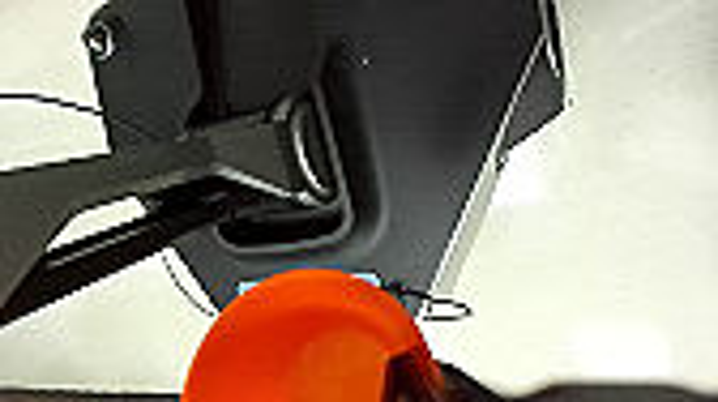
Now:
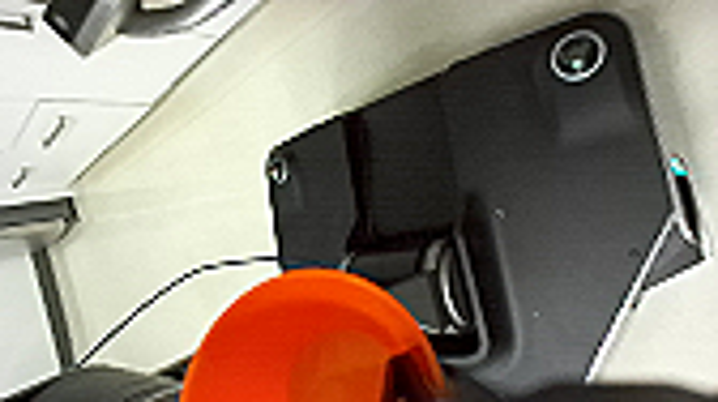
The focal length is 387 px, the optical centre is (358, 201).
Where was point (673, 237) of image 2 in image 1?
[539, 65]
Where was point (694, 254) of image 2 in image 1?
[556, 100]
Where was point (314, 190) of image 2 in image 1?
[147, 65]
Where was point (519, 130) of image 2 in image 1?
out of view
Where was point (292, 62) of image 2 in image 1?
out of view
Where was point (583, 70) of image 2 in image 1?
out of view
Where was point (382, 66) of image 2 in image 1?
out of view
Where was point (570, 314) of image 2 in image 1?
[438, 168]
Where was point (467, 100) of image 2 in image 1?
out of view
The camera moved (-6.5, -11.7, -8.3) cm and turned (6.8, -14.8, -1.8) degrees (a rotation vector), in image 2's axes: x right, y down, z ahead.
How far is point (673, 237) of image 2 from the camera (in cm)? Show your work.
Match in image 1: (539, 65)
Lens distortion: small
With the camera's turn undone = (539, 65) rotated by (-6.8, 14.8, 1.8) degrees = (675, 104)
Shift in y = 104 − 237 = -133 px
Pixels from centre = 104 − 201 = -97 px
Depth = (focal length × move down − pixels from centre × move ahead) ÷ shift = (387 × (-11.7) − (-97) × (-8.3)) ÷ (-133) = (-4527.9 − 805.1) ÷ (-133) = -5333 ÷ (-133) = 40.1 cm
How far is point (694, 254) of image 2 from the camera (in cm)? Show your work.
Match in image 1: (556, 100)
Lens distortion: small
With the camera's turn undone = (556, 100) rotated by (-6.8, 14.8, 1.8) degrees = (701, 142)
Shift in y = 142 − 254 = -112 px
Pixels from centre = 142 − 201 = -59 px
Depth = (focal length × move down − pixels from centre × move ahead) ÷ shift = (387 × (-11.7) − (-59) × (-8.3)) ÷ (-112) = (-4527.9 − 489.7) ÷ (-112) = -5017.6 ÷ (-112) = 44.8 cm
